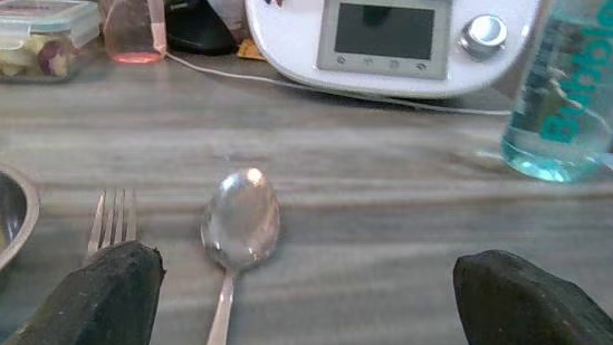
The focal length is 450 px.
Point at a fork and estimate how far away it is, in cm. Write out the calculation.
Pixel: (114, 224)
Edges: (93, 223), (136, 223)
Apparent size = 136 - 93 = 43 px
Physical size ≈ 2.4 cm
Distance = focal length * physical size / apparent size = 450 * 2.4 / 43 = 25.1 cm
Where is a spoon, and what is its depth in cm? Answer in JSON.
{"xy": [240, 221], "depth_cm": 23.5}
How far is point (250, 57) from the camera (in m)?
0.593
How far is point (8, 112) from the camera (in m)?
0.401
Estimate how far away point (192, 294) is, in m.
0.214
